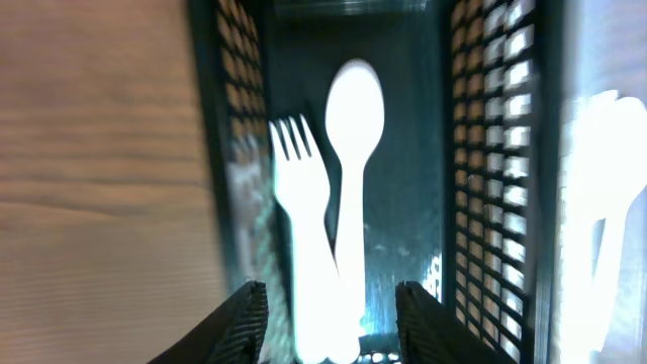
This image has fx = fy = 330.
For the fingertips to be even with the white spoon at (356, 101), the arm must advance 12.0 cm.
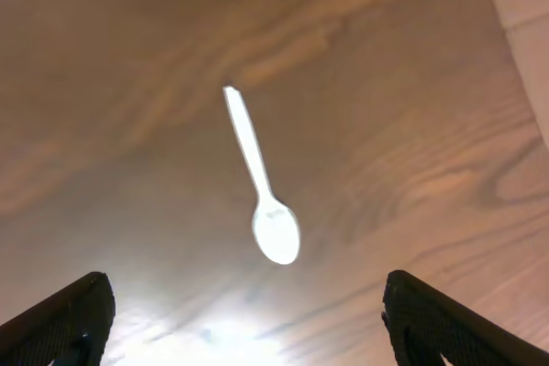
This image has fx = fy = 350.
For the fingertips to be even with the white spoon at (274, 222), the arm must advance 20.8 cm.
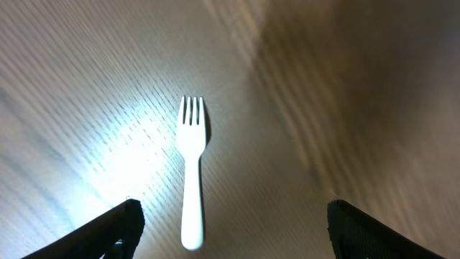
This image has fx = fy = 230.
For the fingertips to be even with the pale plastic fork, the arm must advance 11.1 cm.
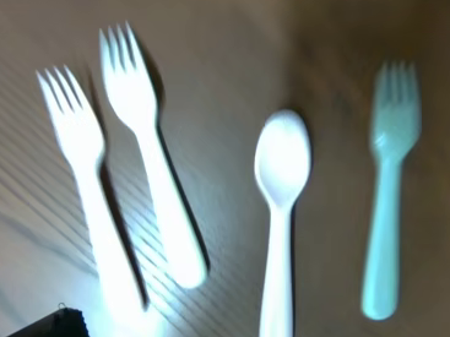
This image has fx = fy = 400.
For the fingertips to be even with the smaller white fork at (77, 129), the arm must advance 16.0 cm.
